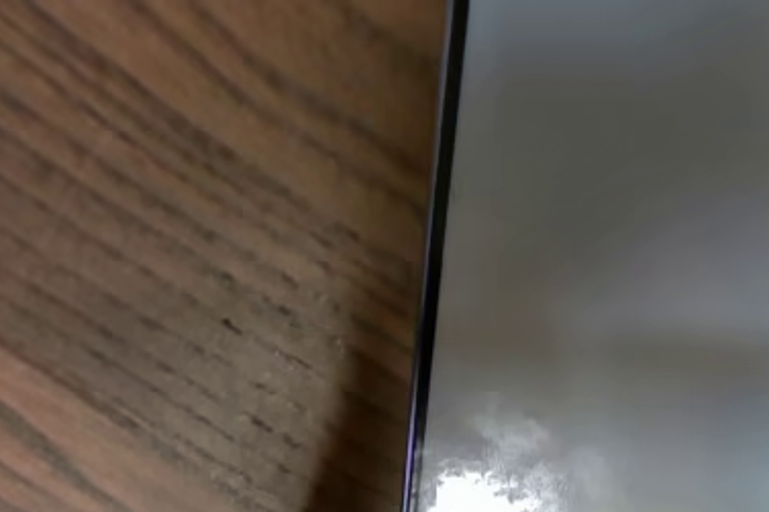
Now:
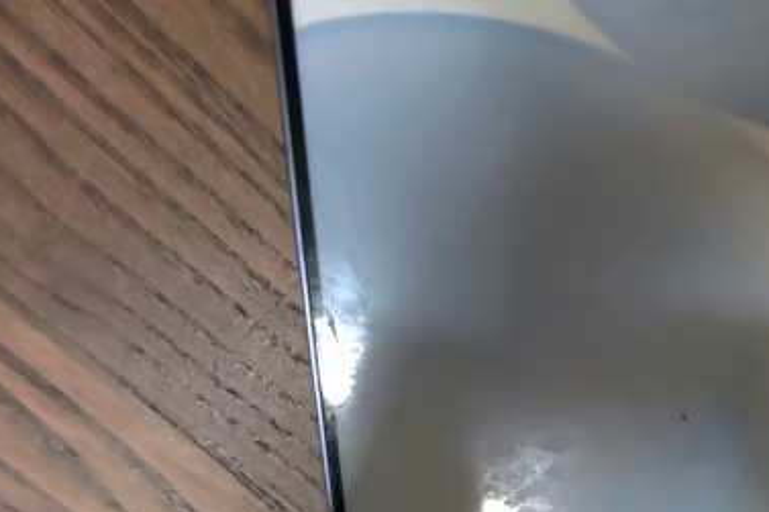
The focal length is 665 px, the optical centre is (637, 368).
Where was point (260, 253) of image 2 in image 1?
[50, 142]
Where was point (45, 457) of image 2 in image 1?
out of view
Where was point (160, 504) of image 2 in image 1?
[10, 436]
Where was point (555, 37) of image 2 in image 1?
out of view
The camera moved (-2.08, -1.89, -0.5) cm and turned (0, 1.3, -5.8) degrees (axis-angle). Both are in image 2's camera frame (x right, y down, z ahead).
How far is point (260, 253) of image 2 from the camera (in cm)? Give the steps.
Same point in image 1: (50, 142)
Lens distortion: small
Corrected for the turn = (50, 142) rotated by (0, -1.3, 5.8) degrees = (49, 77)
Parallax in x = 49 − 260 = -211 px
Pixels from centre = 49 − 637 = -588 px
Depth = (focal length × move right − pixels from centre × move ahead) / parallax = (665 × (-2.08) − (-588) × (-0.5)) / (-211) = (-1383.2 − 294) / (-211) = -1677.2 / (-211) = 7.9 cm
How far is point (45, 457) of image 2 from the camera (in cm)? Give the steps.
Same point in image 1: out of view, so can't triangulate
Depth ≈ 9.0 cm
